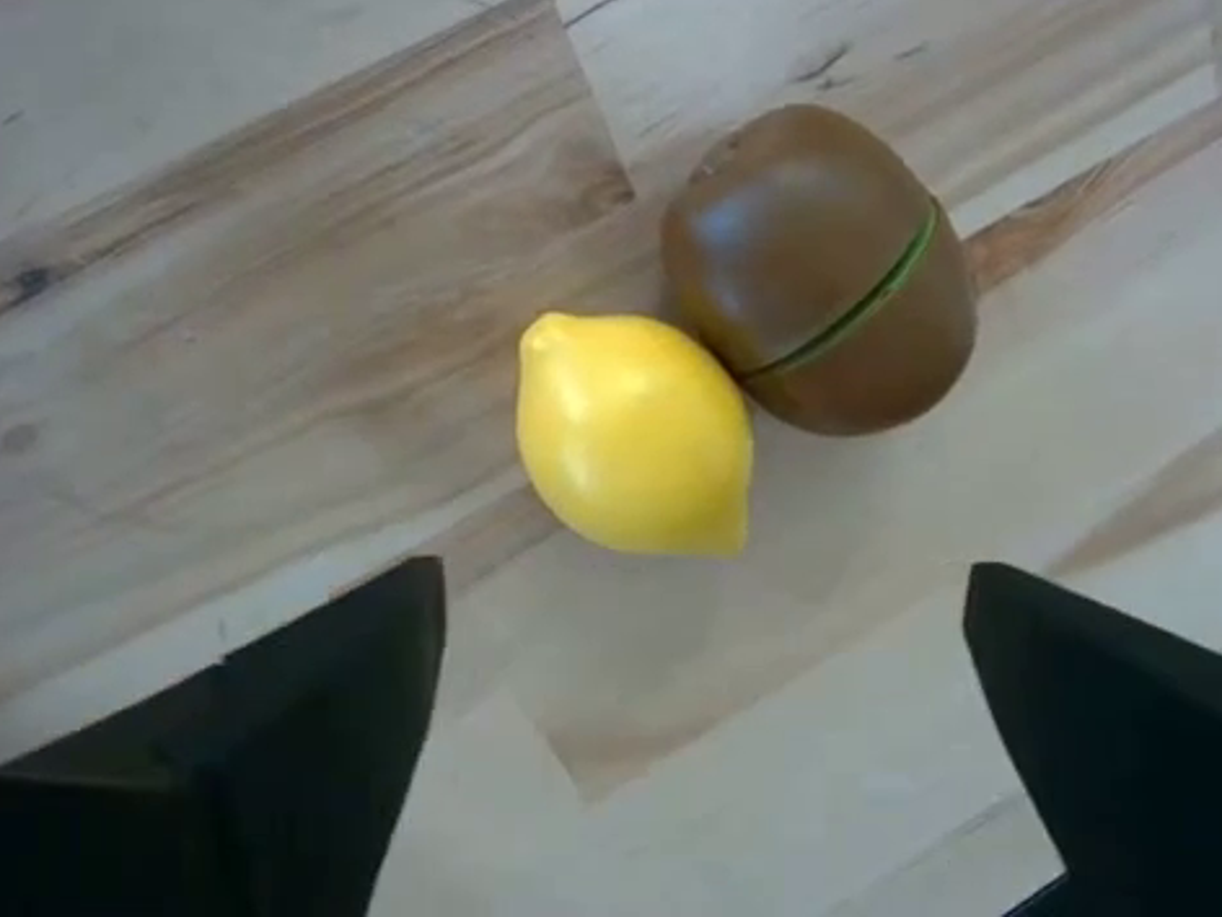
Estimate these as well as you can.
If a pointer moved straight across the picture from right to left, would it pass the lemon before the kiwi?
no
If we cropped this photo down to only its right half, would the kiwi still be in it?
yes
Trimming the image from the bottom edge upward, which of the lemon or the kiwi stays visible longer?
the kiwi
